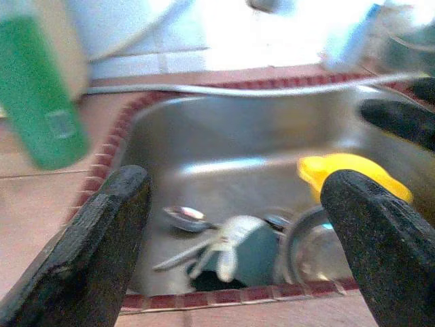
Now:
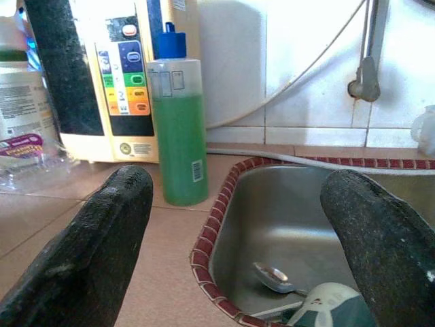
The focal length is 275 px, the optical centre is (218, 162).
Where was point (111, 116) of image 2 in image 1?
out of view
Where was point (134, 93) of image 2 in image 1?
out of view
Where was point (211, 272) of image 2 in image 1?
hidden
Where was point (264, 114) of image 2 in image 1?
[157, 38]
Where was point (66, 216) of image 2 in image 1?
out of view
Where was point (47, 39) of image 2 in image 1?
out of view
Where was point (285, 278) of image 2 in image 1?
[200, 216]
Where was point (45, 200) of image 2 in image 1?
out of view
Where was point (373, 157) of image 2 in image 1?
[277, 77]
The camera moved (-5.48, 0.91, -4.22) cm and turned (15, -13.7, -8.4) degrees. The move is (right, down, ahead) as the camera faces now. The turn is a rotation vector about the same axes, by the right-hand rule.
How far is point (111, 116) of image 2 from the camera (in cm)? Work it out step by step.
Same point in image 1: out of view, so can't triangulate
Depth ≈ 40.3 cm
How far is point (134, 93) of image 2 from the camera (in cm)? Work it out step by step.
Same point in image 1: out of view, so can't triangulate
Depth ≈ 38.1 cm
